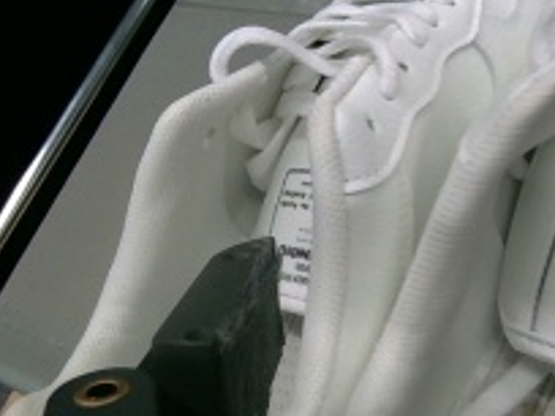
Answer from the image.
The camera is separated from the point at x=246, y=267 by 9.0 cm.
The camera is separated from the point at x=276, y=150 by 20.0 cm.
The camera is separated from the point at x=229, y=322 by 7.4 cm.
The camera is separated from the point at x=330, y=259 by 14.3 cm.
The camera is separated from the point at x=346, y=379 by 14.1 cm.
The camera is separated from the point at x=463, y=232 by 13.5 cm.
